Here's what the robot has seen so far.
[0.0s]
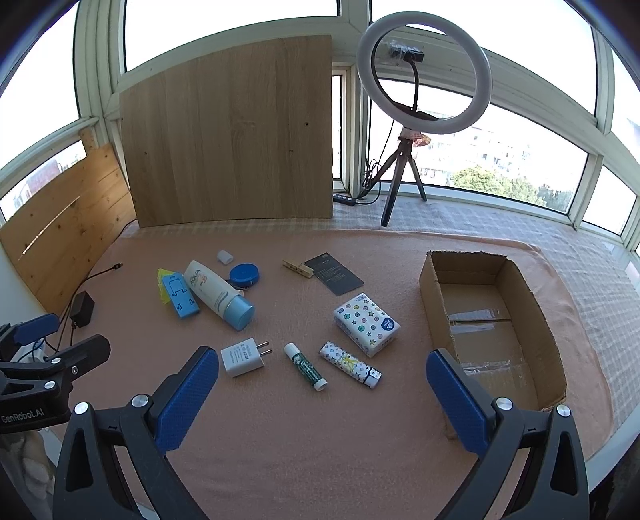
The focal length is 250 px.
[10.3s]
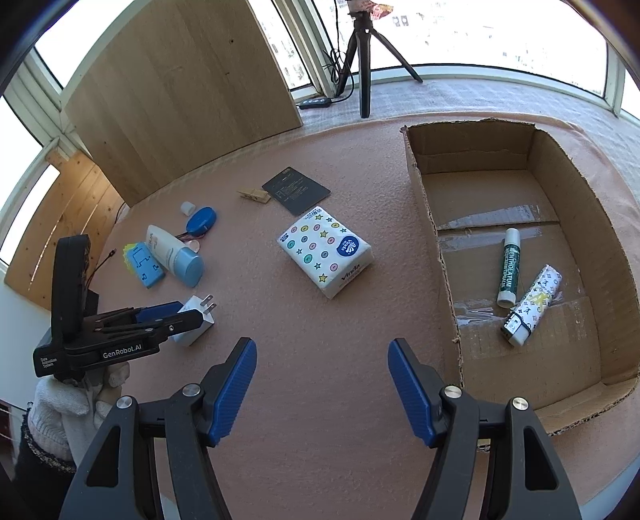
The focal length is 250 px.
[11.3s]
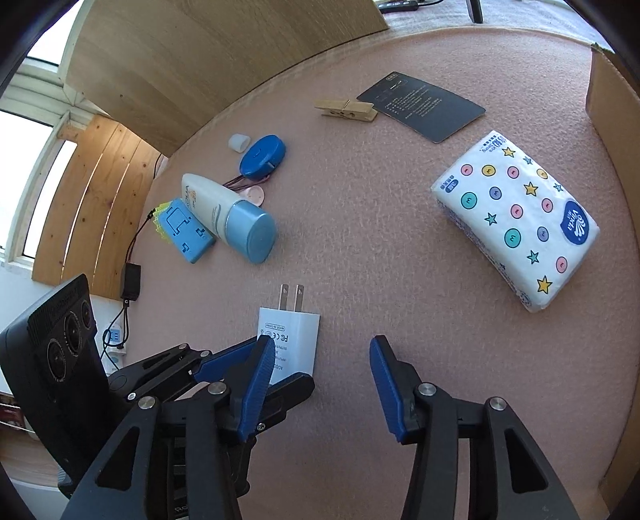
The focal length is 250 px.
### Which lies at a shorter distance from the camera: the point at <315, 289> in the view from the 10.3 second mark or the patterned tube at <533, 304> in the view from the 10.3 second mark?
The patterned tube at <533, 304> in the view from the 10.3 second mark

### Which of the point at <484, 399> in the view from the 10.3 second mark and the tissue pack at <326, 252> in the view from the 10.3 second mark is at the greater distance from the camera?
The tissue pack at <326, 252> in the view from the 10.3 second mark

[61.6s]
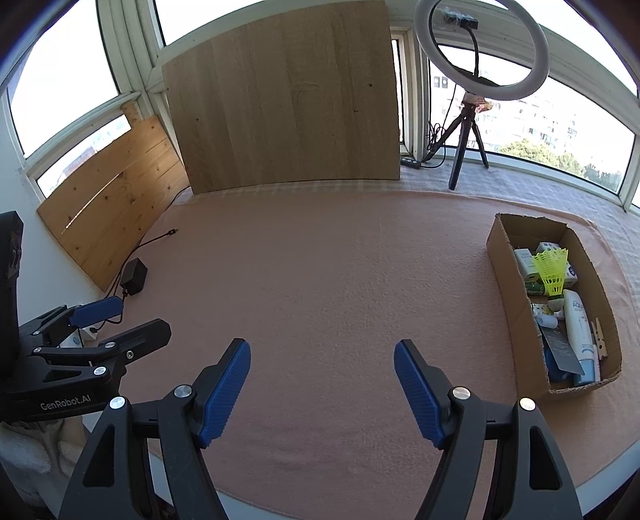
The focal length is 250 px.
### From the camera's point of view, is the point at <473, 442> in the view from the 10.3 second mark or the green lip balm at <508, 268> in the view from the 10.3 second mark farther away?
The green lip balm at <508, 268> in the view from the 10.3 second mark

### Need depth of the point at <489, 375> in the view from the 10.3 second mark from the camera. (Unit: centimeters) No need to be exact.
14 centimeters

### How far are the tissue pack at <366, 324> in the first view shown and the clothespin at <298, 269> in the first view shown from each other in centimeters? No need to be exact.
16 centimeters

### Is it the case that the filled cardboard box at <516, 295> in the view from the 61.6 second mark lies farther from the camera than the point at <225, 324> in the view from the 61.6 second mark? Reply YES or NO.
NO

